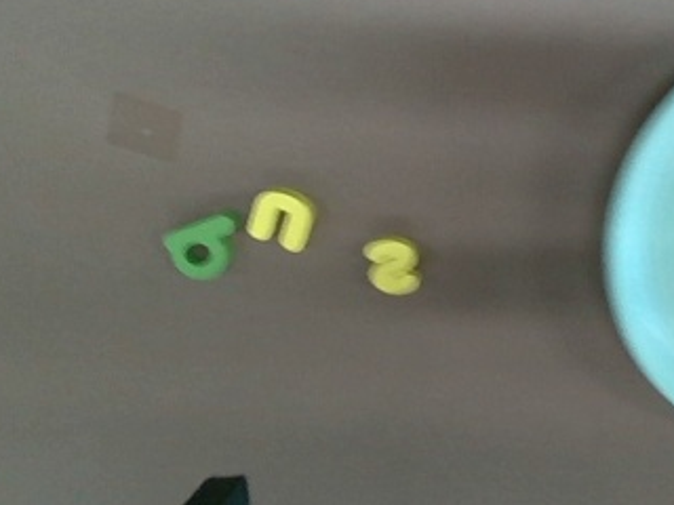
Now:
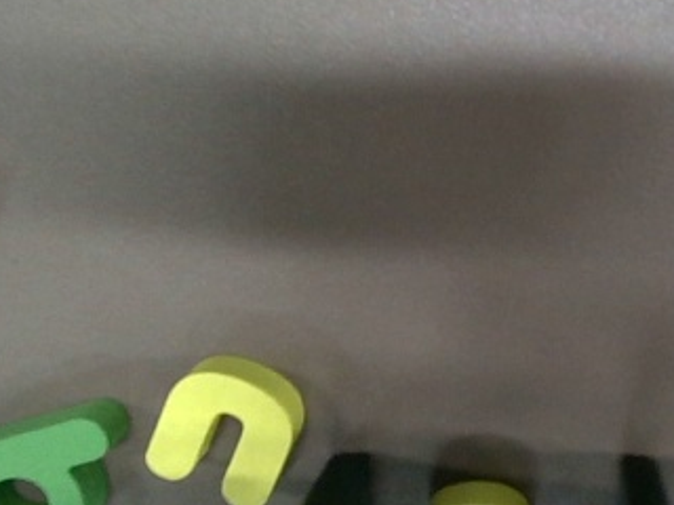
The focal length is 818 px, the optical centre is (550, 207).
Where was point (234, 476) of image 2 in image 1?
[289, 238]
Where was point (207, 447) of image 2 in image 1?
[276, 225]
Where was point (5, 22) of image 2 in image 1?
[178, 51]
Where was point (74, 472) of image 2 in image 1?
[221, 240]
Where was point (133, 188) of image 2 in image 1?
[236, 117]
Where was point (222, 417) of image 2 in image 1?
[281, 212]
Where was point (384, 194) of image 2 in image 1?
[341, 112]
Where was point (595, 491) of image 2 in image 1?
[446, 239]
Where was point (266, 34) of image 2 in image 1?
[286, 49]
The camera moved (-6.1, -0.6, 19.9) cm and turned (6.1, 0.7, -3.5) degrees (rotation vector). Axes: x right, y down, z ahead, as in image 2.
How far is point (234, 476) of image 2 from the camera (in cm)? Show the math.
Same point in image 1: (289, 238)
Lens distortion: small
Without the rotation = (289, 238) rotated by (-6.1, -0.7, 3.5) degrees = (271, 310)
Parallax in y = 310 - 476 = -166 px
Pixels from centre = 310 - 207 = 103 px
Depth = (focal length · move down - pixels from centre · move ahead) / parallax = (818 · (-0.6) - 103 · 19.9) / (-166) = (-490.8 - 2049.7) / (-166) = -2540.5 / (-166) = 15.3 cm
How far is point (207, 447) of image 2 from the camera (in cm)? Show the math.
Same point in image 1: (276, 225)
Lens distortion: small
Without the rotation = (276, 225) rotated by (-6.1, -0.7, 3.5) degrees = (260, 296)
Parallax in y = 296 - 447 = -151 px
Pixels from centre = 296 - 207 = 89 px
Depth = (focal length · move down - pixels from centre · move ahead) / parallax = (818 · (-0.6) - 89 · 19.9) / (-151) = (-490.8 - 1771.1) / (-151) = -2261.9 / (-151) = 15.0 cm
